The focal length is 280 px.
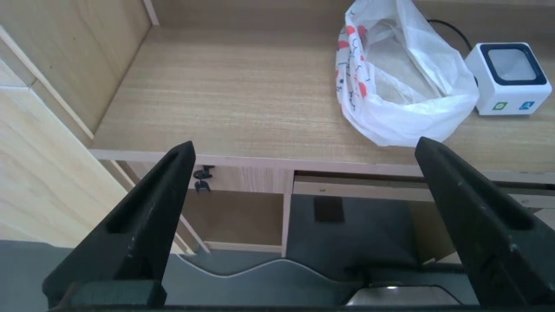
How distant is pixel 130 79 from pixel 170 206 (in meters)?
0.473

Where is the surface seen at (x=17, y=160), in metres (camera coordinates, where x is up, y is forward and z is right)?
(0.000, 0.474, -0.436)

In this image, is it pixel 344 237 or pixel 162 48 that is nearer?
pixel 162 48

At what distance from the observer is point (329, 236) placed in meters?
1.045

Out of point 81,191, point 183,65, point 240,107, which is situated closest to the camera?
point 240,107

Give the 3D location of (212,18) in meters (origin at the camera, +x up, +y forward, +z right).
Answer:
(0.300, 0.598, -0.136)

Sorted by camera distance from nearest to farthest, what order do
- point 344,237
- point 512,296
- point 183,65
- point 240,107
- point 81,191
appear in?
point 512,296, point 240,107, point 183,65, point 81,191, point 344,237

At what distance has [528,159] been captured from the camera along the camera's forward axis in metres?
0.422

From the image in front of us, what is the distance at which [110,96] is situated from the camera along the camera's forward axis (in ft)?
1.525

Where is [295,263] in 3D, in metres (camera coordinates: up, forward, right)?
(-0.359, 0.991, 0.063)

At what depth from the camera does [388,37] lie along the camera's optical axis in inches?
21.80

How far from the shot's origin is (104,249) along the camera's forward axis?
0.074 meters

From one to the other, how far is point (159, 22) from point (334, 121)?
416mm

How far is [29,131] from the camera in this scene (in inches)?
15.75

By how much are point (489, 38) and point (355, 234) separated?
28.21 inches

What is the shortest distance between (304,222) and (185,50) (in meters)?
0.747

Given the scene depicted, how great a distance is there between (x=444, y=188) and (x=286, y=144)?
0.324 metres

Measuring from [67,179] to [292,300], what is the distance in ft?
2.422

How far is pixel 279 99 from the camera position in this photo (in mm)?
474

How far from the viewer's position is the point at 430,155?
0.117m

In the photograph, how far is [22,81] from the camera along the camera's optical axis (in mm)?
323

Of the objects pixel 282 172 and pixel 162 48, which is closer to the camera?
pixel 282 172
